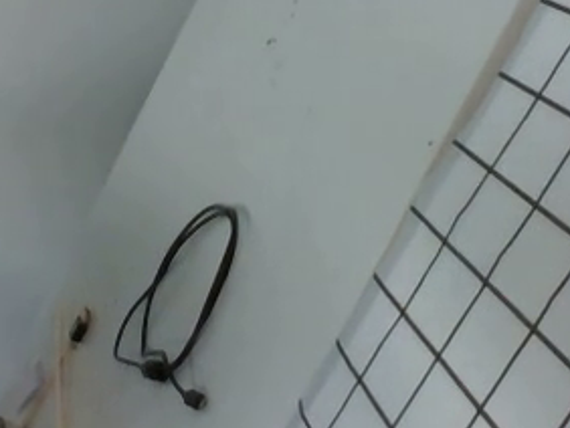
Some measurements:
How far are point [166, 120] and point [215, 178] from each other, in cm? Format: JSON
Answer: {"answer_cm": 22.0}
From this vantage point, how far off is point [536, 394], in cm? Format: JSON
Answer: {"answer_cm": 49.1}
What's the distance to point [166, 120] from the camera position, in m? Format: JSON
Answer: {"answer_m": 1.157}
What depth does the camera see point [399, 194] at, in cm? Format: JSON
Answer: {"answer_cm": 67.1}
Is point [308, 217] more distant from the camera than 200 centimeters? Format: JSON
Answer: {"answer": false}
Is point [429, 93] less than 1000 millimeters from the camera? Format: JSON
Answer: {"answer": true}
